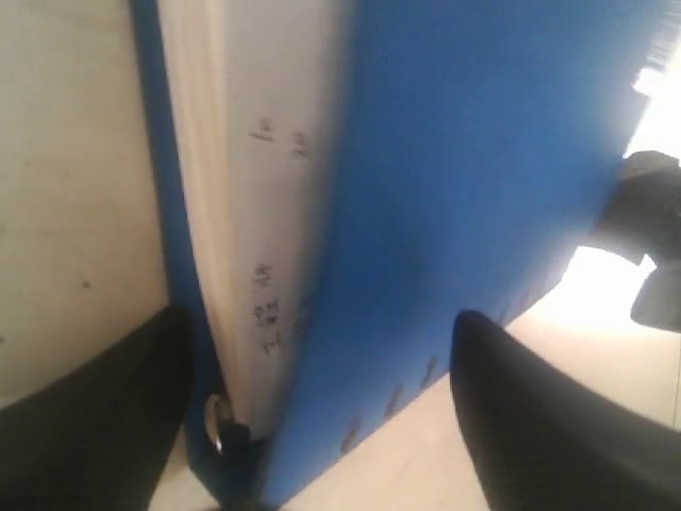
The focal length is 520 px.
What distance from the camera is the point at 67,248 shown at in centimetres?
10.4

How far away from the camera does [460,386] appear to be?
11.7cm

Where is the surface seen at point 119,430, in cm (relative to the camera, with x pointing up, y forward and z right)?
(-2.9, 7.8, -3.2)

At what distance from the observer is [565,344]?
1.136 ft

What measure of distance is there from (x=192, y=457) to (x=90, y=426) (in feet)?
0.23

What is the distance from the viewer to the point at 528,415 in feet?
0.28

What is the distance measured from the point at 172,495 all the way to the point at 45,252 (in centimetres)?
6.8

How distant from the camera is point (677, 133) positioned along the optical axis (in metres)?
0.58

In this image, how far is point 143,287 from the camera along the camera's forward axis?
0.12m

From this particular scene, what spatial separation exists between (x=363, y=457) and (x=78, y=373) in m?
0.13

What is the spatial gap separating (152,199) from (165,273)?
0.02 meters

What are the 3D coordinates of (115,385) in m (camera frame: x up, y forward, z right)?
(-0.023, 0.081, -0.034)

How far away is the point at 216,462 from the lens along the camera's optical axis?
13.0cm

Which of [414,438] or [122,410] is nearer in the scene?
[122,410]

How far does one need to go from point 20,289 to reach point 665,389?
743mm

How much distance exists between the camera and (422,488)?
22.0 centimetres

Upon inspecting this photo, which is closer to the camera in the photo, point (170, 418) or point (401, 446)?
point (170, 418)

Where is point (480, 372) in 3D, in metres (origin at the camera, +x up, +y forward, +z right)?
(-0.028, 0.105, 0.028)

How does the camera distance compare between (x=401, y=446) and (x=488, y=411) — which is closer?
(x=488, y=411)

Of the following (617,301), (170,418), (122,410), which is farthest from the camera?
(617,301)

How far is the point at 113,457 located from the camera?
0.08 metres

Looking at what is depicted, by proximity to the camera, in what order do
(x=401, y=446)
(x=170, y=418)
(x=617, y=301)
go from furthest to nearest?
1. (x=617, y=301)
2. (x=401, y=446)
3. (x=170, y=418)
